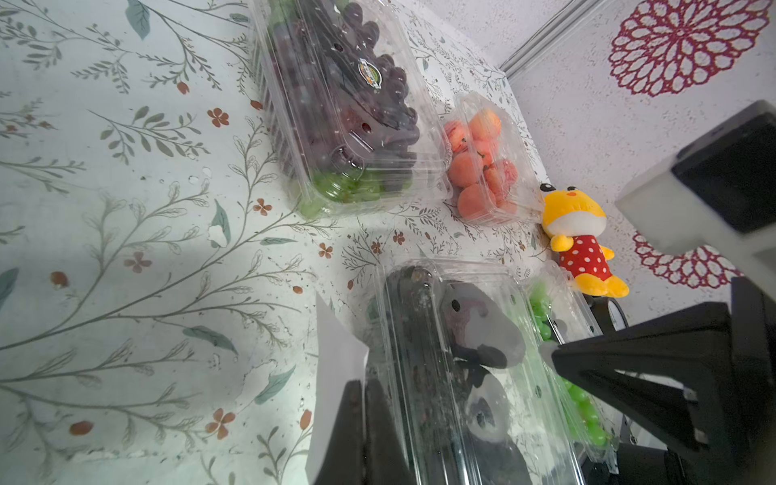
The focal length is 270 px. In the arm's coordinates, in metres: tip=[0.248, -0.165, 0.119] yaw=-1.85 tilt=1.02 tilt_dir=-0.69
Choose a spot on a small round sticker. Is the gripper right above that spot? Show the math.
Small round sticker: pixel (370, 73)
Where the gripper would land: (276, 383)
Gap right in the image ≈ 0.019 m
Gap up in the image ≈ 0.200 m
Image right, in the arm's axes = (cos(yaw), sin(yaw)) = (cos(-1.85), sin(-1.85)) = (-0.276, -0.961)
Image up, in the arm's axes = (-sin(yaw), cos(yaw)) = (0.961, -0.276)
Move = gap right × image right + gap up × image up = 0.019 × (-0.276, -0.961) + 0.200 × (0.961, -0.276) = (0.187, -0.073) m
Target = tip + move = (0.248, -0.165) + (0.187, -0.073) = (0.435, -0.238) m
Distance to move = √(0.187² + (-0.073)²) = 0.201 m
Lined up (within 0.02 m)? 0.201 ≥ 0.02, so no
